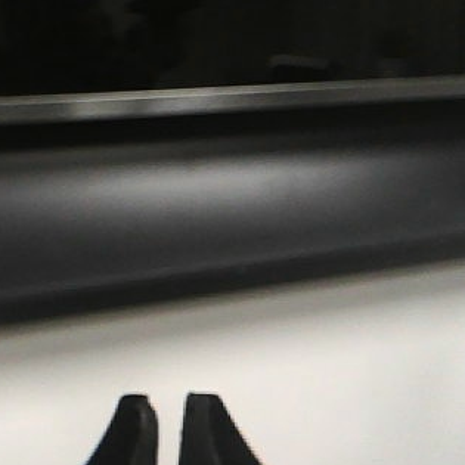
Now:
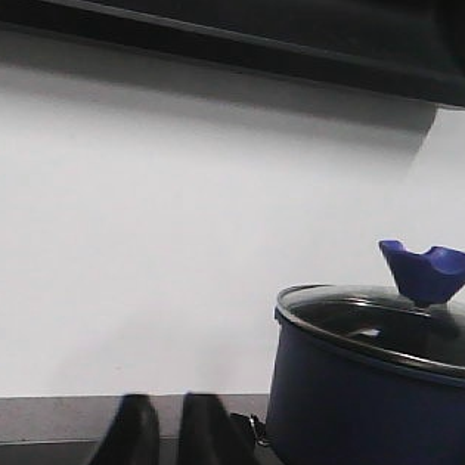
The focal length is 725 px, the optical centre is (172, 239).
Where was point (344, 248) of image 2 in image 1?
[455, 406]
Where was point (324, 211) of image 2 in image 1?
[425, 374]
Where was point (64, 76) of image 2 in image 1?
[102, 326]
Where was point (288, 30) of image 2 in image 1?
[354, 219]
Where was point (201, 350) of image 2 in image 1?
out of view
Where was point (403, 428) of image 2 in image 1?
out of view
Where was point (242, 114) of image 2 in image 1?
[312, 300]
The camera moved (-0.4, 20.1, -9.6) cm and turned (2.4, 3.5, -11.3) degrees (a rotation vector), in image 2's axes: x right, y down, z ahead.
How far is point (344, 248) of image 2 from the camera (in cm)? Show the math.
In image 1: (455, 406)
Lens distortion: small
With the camera's turn undone = (455, 406) rotated by (-2.4, -3.5, 11.3) degrees = (368, 482)
Parallax in y = 482 - 248 = 234 px
Pixels from centre = 482 - 239 = 243 px
Depth = (focal length * move down - pixels from centre * move ahead) / parallax = (725 * 20.1 - 243 * (-9.6)) / 234 = (14572.5 - (-2332.8)) / 234 = 16905.3 / 234 = 72.2 cm
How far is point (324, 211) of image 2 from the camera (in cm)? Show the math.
In image 1: (425, 374)
Lens distortion: small
With the camera's turn undone = (425, 374) rotated by (-2.4, -3.5, 11.3) degrees = (345, 445)
Parallax in y = 445 - 211 = 234 px
Pixels from centre = 445 - 239 = 206 px
Depth = (focal length * move down - pixels from centre * move ahead) / parallax = (725 * 20.1 - 206 * (-9.6)) / 234 = (14572.5 - (-1977.6)) / 234 = 16550.1 / 234 = 70.7 cm
